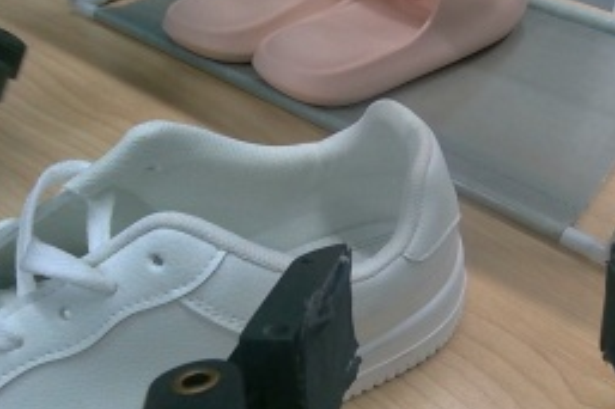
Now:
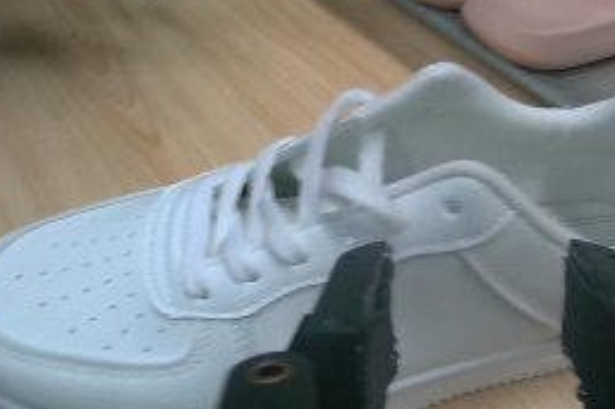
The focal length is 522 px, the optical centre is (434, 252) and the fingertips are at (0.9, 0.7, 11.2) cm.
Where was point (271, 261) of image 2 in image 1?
out of view
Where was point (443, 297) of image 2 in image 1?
[179, 348]
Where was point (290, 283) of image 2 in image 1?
[11, 370]
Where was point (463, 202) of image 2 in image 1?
[166, 252]
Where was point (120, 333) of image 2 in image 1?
out of view
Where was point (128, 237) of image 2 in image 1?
out of view
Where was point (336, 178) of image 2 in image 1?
[33, 254]
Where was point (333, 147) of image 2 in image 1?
[54, 221]
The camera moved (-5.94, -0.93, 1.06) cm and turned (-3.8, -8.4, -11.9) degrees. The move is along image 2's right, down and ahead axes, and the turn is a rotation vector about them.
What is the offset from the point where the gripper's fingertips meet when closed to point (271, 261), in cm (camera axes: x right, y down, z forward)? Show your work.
Match in image 1: out of view, so can't triangulate
Estimated depth ≈ 15.6 cm
Right of the camera = (x - centre x) * depth / focal length = (271 - 434) * 15.6 / 522 = -4.9 cm
Down from the camera = (y - centre y) * depth / focal length = (261 - 252) * 15.6 / 522 = 0.3 cm
Offset = (right, down, depth) - fingertips = (-4.9, 0.3, 15.6) - (0.9, 0.7, 11.2) = (-5.8, -0.4, 4.4) cm
Between the fingers? no
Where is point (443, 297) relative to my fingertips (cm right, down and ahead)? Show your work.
Match in image 1: (179, 348)
Lens distortion: small
Corrected for the turn = (179, 348) rotated by (3.8, 8.4, 11.9) degrees = (259, 265)
Shift in x = 259 - 443 = -184 px
Pixels from centre = 259 - 434 = -175 px
Depth = (focal length * move right - pixels from centre * move ahead) / shift = (522 * (-5.94) - (-175) * 1.06) / (-184) = (-3100.68 - (-185.5)) / (-184) = -2915.18 / (-184) = 15.8 cm
Right of the camera = (x - centre x) * depth / focal length = (443 - 434) * 15.8 / 522 = 0.3 cm
Down from the camera = (y - centre y) * depth / focal length = (297 - 252) * 15.8 / 522 = 1.4 cm
Offset = (right, down, depth) - fingertips = (0.3, 1.4, 15.8) - (0.9, 0.7, 11.2) = (-0.6, 0.7, 4.6) cm
Between the fingers? no
